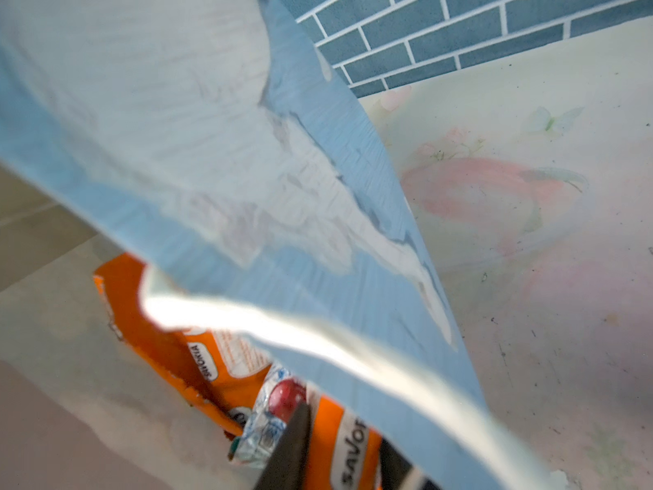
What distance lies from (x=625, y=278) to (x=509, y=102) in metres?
0.217

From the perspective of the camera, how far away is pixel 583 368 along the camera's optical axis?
7.01 inches

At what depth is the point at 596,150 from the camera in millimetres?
237

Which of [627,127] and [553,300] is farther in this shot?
[627,127]

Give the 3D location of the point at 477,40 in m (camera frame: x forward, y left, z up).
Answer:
(0.371, -0.204, 0.257)

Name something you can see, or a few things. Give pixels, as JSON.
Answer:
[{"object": "orange packet", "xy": [145, 323]}]

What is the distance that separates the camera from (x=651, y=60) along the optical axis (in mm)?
245

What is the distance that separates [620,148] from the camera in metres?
0.228

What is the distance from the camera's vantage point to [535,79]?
0.308 m

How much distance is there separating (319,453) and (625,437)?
213 millimetres

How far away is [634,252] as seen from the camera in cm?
19.0

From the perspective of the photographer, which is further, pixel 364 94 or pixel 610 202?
pixel 364 94

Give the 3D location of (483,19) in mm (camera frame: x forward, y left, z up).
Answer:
(349, -199, 266)

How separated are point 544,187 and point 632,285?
0.335 feet

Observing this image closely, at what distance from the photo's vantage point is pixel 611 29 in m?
0.282

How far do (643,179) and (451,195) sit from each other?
14.6 cm

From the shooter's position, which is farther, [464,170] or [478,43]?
[478,43]

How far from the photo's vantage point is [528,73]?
31.7cm
